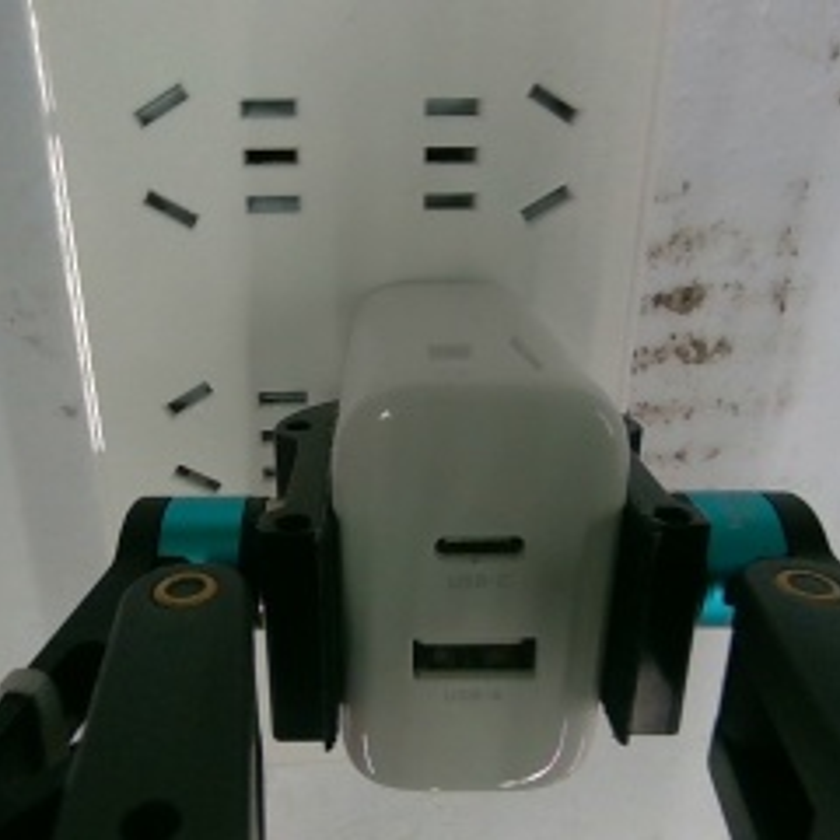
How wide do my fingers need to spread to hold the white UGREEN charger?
1.1 in
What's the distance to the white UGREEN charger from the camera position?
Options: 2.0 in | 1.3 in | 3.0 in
3.0 in
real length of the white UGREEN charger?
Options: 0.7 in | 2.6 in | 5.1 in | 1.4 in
2.6 in
